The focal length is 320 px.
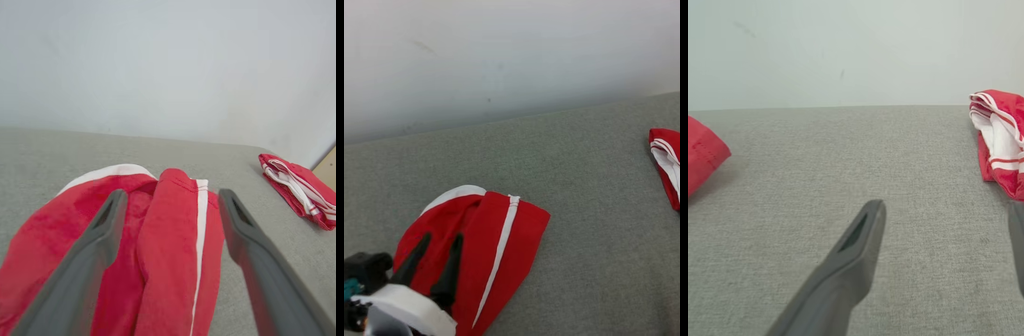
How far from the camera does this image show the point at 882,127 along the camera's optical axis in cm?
37.0

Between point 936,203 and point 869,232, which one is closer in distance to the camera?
point 869,232

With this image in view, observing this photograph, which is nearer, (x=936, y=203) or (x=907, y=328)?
(x=907, y=328)

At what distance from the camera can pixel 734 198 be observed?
277 millimetres

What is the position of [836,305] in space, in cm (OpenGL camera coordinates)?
(-0.4, -3.1, -7.7)

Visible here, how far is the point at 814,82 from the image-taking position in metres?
0.674

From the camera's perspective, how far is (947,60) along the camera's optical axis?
23.75 inches

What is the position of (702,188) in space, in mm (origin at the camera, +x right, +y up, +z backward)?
(-117, -16, -293)

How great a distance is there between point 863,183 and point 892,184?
0.025 metres

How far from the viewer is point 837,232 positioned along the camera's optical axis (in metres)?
0.232

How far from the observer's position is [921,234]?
0.219 metres

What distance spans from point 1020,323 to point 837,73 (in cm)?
58.0

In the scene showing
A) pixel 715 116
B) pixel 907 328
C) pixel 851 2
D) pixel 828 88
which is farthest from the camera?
pixel 828 88

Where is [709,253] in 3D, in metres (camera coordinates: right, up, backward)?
(-0.090, -0.055, -0.234)

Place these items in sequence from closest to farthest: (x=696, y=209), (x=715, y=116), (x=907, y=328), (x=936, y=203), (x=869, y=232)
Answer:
(x=869, y=232) < (x=907, y=328) < (x=936, y=203) < (x=696, y=209) < (x=715, y=116)

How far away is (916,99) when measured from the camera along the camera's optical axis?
654mm

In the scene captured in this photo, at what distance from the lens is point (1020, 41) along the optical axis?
0.558 m

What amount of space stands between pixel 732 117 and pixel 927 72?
361 mm

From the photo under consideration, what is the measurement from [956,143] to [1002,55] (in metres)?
0.375

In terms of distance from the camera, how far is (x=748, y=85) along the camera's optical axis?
697mm

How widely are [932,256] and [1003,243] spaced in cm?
5.1

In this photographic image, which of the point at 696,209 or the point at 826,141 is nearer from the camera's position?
the point at 696,209

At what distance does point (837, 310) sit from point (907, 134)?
0.285 metres
